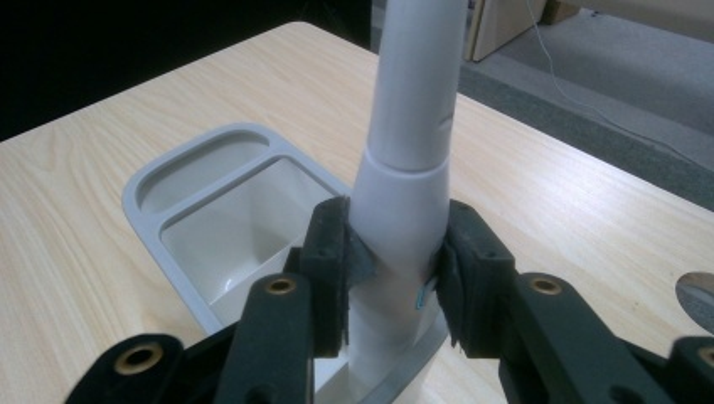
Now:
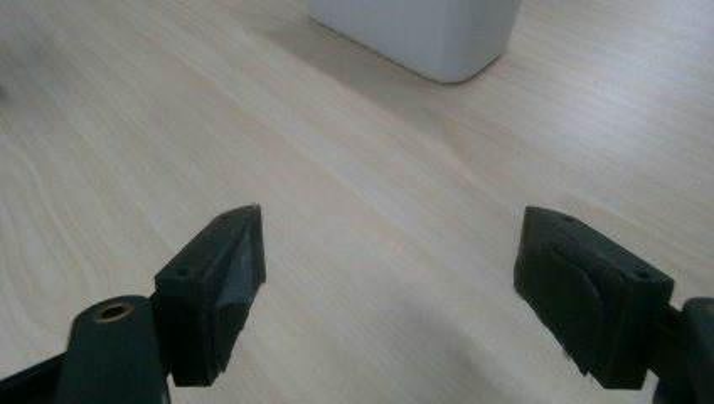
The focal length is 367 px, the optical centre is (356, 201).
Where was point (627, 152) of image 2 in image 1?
out of view
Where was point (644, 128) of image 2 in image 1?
out of view
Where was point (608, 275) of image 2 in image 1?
on the gripper
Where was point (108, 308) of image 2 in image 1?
on the gripper
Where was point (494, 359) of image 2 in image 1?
out of view
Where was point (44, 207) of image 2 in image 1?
out of view
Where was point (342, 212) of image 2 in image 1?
out of view
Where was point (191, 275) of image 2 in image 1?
on the gripper
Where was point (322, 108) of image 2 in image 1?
out of view
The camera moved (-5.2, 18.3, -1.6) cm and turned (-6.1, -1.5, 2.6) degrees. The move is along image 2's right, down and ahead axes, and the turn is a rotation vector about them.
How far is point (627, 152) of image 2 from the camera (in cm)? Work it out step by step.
In image 1: out of view, so can't triangulate
Estimated depth ≈ 18.6 cm
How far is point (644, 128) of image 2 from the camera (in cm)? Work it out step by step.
In image 1: out of view, so can't triangulate
Estimated depth ≈ 19.3 cm
